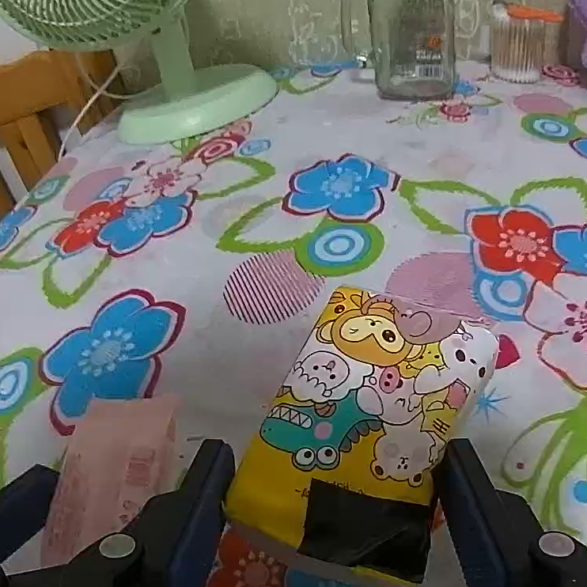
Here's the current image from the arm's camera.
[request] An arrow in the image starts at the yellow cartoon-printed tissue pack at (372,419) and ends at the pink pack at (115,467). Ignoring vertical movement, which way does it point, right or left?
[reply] left
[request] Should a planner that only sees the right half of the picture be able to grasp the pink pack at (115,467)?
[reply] no
